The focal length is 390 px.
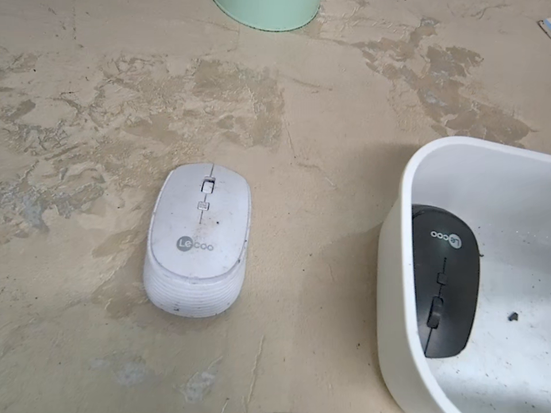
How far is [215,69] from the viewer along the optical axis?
324 mm

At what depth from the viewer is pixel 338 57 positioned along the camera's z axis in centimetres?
35.5

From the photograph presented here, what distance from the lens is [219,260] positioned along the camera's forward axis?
0.210 meters

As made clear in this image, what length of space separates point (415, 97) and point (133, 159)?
0.239 m

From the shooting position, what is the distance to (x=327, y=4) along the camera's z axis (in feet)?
1.282

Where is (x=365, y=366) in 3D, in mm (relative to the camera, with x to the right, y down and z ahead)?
(53, 90, 220)

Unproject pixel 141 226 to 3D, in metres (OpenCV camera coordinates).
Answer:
(-0.084, 0.012, 0.245)

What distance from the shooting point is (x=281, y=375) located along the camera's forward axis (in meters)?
0.211

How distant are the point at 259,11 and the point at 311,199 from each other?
0.555 ft

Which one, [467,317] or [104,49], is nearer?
[467,317]

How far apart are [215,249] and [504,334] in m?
0.193

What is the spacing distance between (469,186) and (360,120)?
4.00 inches

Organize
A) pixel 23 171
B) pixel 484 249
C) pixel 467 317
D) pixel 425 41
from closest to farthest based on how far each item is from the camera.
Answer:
pixel 467 317, pixel 23 171, pixel 484 249, pixel 425 41

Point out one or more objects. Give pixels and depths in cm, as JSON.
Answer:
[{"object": "white mouse", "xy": [197, 238], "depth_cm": 21.3}]

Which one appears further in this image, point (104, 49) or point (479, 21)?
point (479, 21)

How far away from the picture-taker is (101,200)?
9.83 inches

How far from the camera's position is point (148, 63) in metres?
0.316

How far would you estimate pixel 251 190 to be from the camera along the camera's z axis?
0.889ft
